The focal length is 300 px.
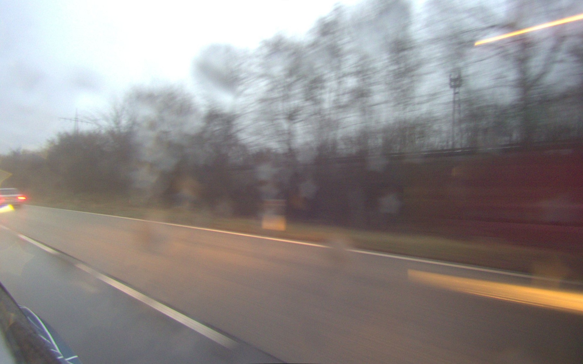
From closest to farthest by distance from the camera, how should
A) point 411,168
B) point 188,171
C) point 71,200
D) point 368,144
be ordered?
point 411,168, point 368,144, point 188,171, point 71,200

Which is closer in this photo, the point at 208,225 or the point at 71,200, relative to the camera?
the point at 208,225

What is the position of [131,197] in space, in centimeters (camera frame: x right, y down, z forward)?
(-1254, 125, 2443)

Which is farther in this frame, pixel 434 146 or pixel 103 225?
pixel 434 146

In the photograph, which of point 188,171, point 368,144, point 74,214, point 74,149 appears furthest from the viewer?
point 74,149

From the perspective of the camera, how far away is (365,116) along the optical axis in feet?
42.7

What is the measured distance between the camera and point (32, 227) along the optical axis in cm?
1164

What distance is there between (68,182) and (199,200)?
916 inches

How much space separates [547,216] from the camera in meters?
8.77

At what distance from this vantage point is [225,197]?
17.3 meters

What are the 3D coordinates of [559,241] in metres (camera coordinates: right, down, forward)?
(7.54, 1.64, 8.39)

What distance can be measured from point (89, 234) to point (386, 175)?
10.8 metres

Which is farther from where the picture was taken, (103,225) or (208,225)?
(103,225)

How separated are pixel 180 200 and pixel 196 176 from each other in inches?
110

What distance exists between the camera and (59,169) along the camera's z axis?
120ft

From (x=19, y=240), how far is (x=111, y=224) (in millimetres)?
3017

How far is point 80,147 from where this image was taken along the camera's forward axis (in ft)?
103

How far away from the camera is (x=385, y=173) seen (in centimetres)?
1212

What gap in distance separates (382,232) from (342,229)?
1.65m

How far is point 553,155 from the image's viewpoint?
860cm

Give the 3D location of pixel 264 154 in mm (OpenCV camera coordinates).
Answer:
(-1206, -1388, 16345)

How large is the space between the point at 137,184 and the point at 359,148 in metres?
21.2

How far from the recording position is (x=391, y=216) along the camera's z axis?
12.0 metres
